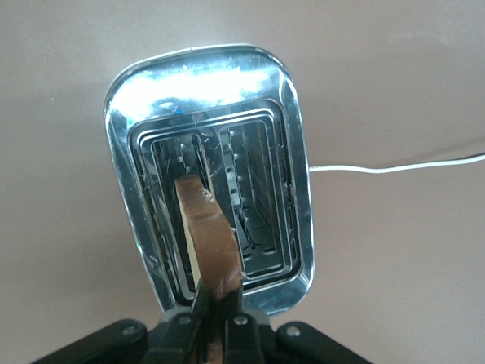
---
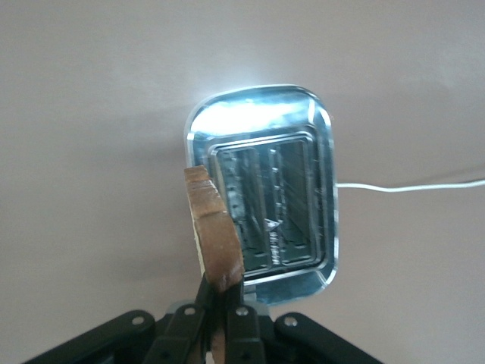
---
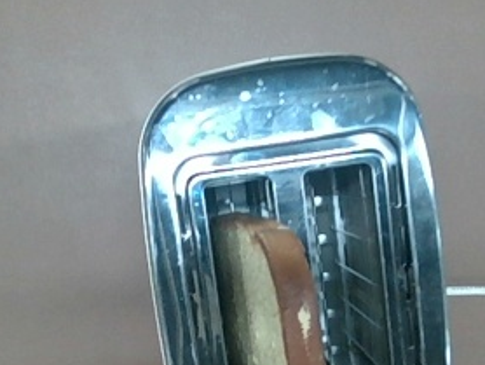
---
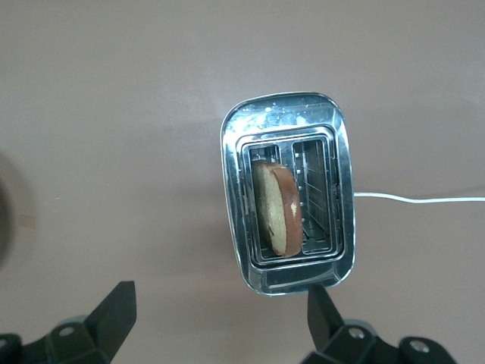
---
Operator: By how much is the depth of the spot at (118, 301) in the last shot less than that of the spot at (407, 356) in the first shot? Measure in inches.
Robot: 20.1 inches
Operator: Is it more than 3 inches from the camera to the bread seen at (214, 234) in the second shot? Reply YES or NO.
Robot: YES
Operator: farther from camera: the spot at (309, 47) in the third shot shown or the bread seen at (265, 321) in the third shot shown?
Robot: the spot at (309, 47) in the third shot shown
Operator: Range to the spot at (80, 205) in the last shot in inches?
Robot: 21.2 inches
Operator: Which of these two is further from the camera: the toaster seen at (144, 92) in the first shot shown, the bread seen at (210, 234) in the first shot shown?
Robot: the toaster
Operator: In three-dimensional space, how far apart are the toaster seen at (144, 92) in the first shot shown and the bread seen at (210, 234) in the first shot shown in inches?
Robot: 4.9 inches
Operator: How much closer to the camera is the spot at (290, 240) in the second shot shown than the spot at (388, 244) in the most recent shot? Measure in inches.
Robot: 6.7 inches
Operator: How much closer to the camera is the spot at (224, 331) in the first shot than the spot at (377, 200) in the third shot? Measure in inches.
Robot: 9.8 inches
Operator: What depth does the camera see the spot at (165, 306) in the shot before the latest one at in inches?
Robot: 14.0 inches
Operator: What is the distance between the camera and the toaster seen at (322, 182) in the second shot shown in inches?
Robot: 12.7 inches
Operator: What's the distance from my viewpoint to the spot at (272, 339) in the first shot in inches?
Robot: 4.4 inches
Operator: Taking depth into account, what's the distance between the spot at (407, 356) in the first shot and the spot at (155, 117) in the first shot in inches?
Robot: 27.6 inches
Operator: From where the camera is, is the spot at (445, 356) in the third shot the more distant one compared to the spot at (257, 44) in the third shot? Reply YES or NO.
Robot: NO
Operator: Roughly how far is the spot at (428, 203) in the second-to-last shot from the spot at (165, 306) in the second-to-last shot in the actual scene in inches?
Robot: 5.9 inches
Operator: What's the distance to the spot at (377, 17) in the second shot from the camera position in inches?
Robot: 18.2 inches
